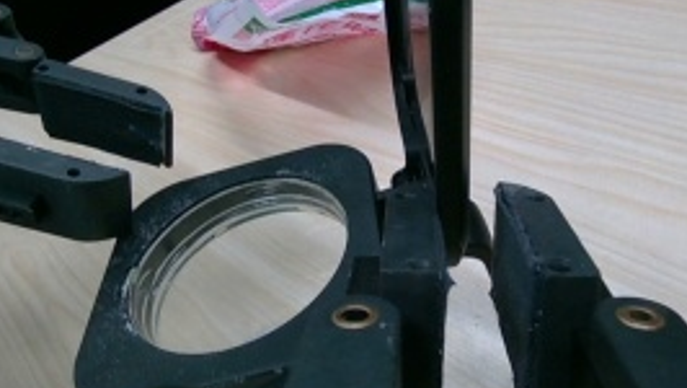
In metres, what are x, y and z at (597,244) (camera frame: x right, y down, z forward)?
(0.101, 0.020, 0.211)

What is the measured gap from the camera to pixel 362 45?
0.381 meters

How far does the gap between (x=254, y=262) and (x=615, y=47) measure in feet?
0.757

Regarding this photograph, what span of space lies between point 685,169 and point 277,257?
0.183 meters

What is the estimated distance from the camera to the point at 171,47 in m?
0.465

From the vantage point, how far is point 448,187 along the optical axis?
9.0cm

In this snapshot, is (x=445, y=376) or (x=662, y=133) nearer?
(x=445, y=376)

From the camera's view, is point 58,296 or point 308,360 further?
point 58,296

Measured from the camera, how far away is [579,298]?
0.071 metres

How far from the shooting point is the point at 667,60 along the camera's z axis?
0.926 ft

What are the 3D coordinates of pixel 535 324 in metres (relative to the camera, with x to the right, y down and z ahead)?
(0.026, 0.018, 0.073)

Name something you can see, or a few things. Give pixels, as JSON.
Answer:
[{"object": "lid", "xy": [432, 40]}]

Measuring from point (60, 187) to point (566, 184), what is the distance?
7.51 inches

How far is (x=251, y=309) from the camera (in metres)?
0.240

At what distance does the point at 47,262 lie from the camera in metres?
0.303

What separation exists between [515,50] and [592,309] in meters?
0.288

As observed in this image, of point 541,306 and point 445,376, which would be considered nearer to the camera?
point 541,306

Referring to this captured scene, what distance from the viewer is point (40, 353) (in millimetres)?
258
